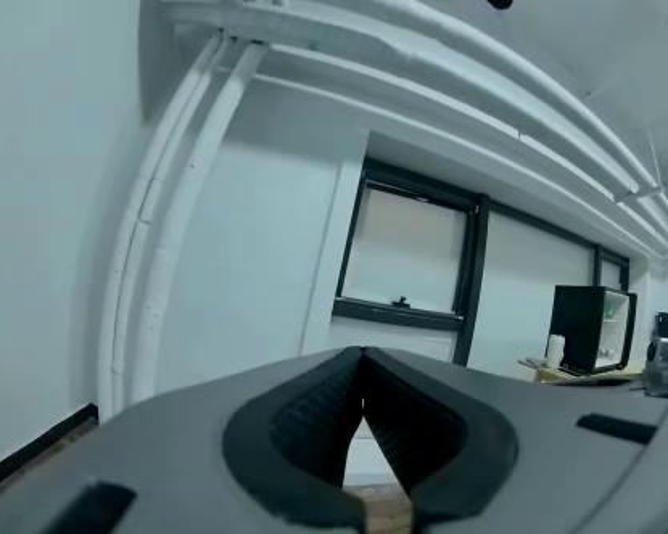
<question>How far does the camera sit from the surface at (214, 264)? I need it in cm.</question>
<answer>99.2 cm</answer>
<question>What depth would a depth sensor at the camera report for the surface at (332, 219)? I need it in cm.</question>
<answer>105.2 cm</answer>
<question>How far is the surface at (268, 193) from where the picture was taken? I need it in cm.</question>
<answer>101.7 cm</answer>
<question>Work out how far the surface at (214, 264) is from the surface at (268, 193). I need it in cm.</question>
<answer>37.9 cm</answer>
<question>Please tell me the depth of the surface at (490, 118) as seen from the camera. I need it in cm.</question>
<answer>102.1 cm</answer>
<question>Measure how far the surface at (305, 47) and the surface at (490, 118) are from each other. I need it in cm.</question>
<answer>104.5 cm</answer>
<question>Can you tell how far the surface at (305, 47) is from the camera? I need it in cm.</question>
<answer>77.1 cm</answer>
